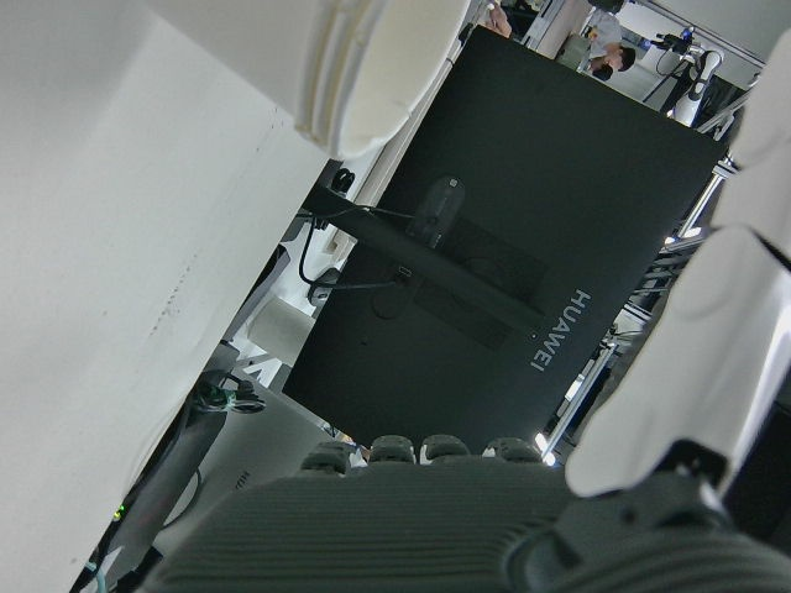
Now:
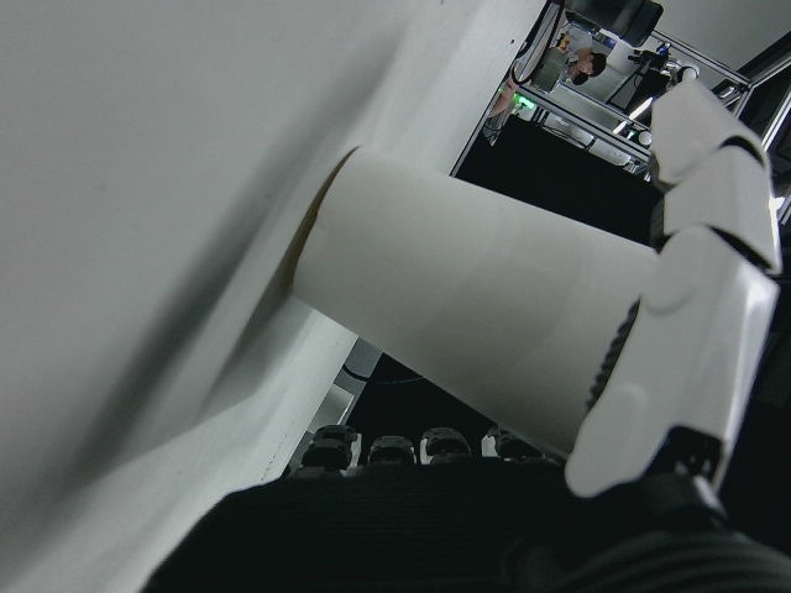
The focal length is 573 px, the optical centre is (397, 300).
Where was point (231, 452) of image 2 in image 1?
[56, 181]
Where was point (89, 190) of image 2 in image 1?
out of view
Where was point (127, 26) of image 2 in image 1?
out of view
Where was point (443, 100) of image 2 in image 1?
out of view
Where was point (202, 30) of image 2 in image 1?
out of view
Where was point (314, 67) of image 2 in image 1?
out of view
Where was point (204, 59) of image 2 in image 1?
out of view
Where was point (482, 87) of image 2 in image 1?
out of view
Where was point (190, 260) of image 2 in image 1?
out of view
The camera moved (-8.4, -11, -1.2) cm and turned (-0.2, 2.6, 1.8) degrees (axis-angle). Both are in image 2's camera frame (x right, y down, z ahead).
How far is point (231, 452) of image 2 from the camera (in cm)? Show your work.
Same point in image 1: (56, 181)
Lens distortion: small
Without the rotation = (56, 181) rotated by (0.2, -2.6, -1.8) degrees = (16, 187)
Disparity in y = 187 - 452 = -265 px
Pixels from centre = 187 - 300 = -113 px
Depth = (focal length · move down - pixels from centre · move ahead) / disparity = (573 · (-11) - (-113) · (-1.2)) / (-265) = (-6303 - 135.6) / (-265) = -6438.6 / (-265) = 24.3 cm
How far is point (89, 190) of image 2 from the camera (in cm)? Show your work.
Same point in image 1: out of view, so can't triangulate
Depth by eye ≈ 6.8 cm
